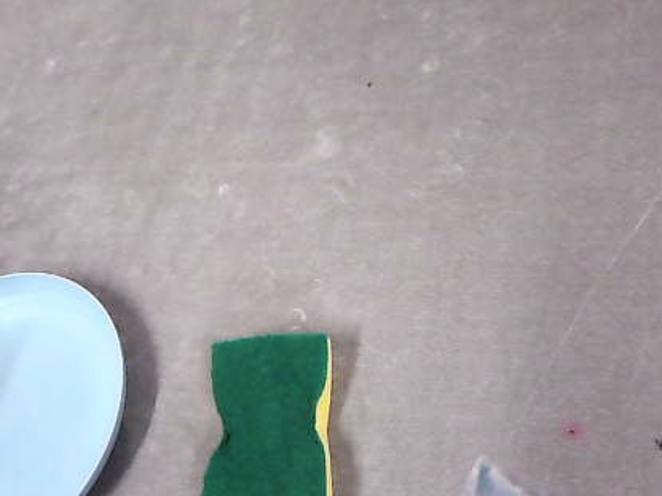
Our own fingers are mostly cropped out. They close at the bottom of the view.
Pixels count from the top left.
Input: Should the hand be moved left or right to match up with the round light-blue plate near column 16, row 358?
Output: Should be left.
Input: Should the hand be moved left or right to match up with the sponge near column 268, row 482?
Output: Should be right.
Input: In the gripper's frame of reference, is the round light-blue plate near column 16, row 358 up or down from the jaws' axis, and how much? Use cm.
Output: Shift 11.5 cm down.
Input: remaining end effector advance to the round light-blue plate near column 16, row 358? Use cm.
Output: 33.5 cm from the fingertips.
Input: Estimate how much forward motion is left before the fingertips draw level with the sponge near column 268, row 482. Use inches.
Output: The sponge near column 268, row 482: 7.6 in.
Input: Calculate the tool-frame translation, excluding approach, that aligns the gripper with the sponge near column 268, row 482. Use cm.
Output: Move the gripper 2.0 cm right and 12.3 cm down.
